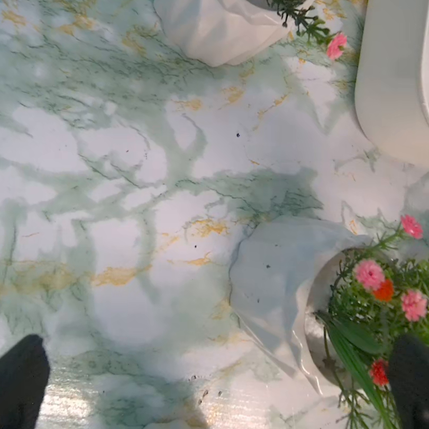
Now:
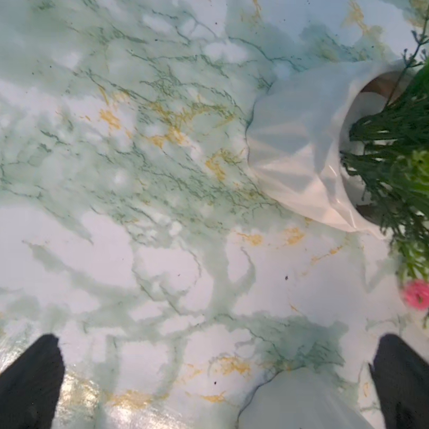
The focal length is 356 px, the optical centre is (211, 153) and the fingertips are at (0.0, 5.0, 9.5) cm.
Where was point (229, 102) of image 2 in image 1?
out of view
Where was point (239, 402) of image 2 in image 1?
[225, 261]
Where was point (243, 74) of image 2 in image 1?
out of view
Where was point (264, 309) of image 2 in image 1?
[224, 168]
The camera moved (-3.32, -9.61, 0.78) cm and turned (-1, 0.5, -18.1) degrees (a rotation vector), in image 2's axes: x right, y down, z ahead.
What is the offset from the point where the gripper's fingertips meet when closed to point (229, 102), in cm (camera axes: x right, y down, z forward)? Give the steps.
Match in image 1: out of view, so can't triangulate
Estimated depth ≈ 23.3 cm
Right of the camera ≈ 1.2 cm
Down from the camera ≈ -3.1 cm
Offset = (right, down, depth) - fingertips = (1.2, -3.1, 23.3) - (0.0, 5.0, 9.5) = (1.2, -8.1, 13.8) cm
Between the fingers? no
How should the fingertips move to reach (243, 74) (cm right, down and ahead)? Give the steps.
Match in image 1: out of view, so can't triangulate
Estimated depth ≈ 23.6 cm
Right of the camera ≈ 2.1 cm
Down from the camera ≈ -4.9 cm
Offset = (right, down, depth) - fingertips = (2.1, -4.9, 23.6) - (0.0, 5.0, 9.5) = (2.1, -9.9, 14.1) cm
Between the fingers? no
